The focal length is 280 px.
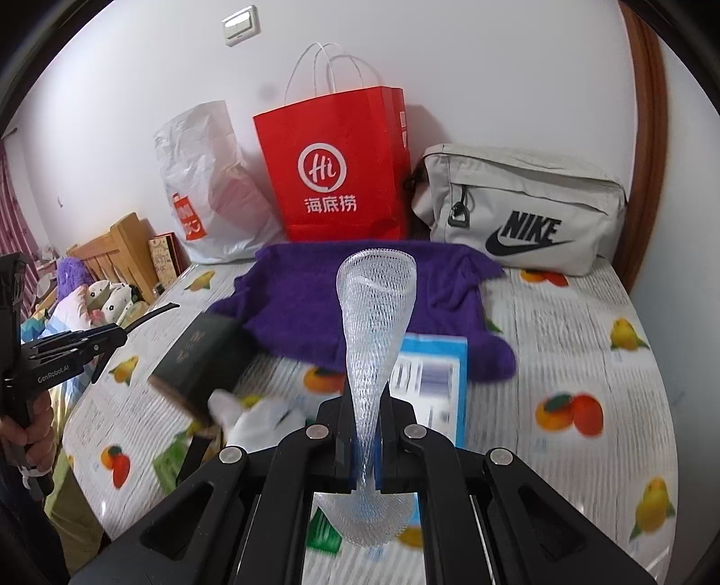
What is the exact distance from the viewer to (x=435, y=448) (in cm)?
6.9

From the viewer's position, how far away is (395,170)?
15.11 inches

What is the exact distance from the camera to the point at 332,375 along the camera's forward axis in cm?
29.5

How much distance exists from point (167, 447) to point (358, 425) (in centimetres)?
30.1

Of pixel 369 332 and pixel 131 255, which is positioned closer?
pixel 369 332

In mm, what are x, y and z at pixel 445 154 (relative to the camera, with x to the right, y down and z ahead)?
(115, -221, 349)

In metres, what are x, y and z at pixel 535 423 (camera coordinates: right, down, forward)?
(0.162, 0.113, 0.212)

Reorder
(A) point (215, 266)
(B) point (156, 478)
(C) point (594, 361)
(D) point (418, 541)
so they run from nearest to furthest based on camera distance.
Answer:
(D) point (418, 541)
(B) point (156, 478)
(C) point (594, 361)
(A) point (215, 266)

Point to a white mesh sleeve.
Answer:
[376,324]

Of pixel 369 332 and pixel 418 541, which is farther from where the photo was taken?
pixel 418 541

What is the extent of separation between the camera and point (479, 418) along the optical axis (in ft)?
0.763

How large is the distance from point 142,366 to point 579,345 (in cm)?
63.3

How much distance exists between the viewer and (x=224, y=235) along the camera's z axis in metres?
0.464

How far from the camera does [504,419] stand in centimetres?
22.5

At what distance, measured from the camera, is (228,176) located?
41.9 cm

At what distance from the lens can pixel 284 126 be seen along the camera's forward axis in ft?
1.196

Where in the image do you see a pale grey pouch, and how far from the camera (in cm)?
(522, 207), 32.9 cm

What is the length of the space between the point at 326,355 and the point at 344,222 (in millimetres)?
254

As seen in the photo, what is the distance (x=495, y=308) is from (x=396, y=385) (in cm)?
20.3
